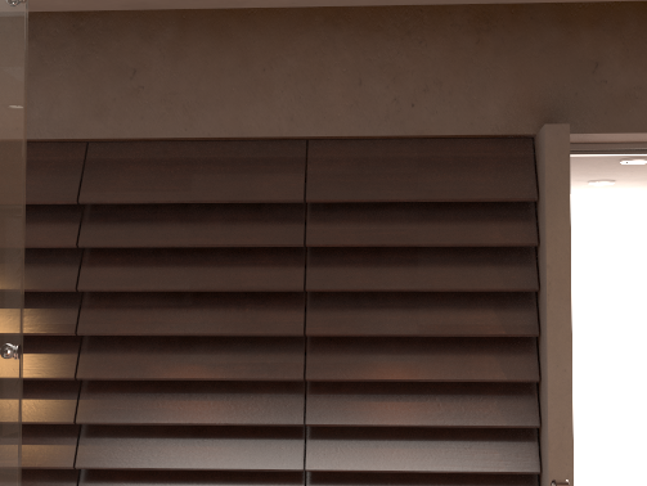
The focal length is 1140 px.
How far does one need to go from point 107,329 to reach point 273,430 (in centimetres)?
83

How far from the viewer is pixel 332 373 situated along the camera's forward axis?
4.80 m

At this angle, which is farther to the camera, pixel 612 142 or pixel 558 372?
pixel 612 142

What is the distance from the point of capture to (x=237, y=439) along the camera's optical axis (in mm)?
4859

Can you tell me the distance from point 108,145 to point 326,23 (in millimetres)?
1102

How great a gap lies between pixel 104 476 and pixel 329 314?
3.93 feet

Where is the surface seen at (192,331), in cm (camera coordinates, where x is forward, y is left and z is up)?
(484, 56, -38)

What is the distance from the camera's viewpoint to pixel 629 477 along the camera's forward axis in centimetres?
506

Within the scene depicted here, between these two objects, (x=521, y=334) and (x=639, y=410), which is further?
(x=639, y=410)

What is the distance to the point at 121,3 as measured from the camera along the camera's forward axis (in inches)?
184

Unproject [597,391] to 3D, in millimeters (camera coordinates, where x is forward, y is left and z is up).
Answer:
(5088, -1218, -661)

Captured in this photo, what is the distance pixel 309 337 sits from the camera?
16.1ft

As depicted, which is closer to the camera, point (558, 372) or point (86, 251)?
point (558, 372)

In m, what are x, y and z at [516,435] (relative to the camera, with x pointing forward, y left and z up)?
(4.81, -0.81, -0.81)

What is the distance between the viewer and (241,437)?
16.0ft

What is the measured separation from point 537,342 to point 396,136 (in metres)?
1.07

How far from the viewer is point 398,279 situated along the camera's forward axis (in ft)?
15.8

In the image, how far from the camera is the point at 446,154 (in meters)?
4.95

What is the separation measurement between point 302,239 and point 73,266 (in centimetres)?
101

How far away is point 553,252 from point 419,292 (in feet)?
2.01

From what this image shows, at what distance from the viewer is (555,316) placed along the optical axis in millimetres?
4593
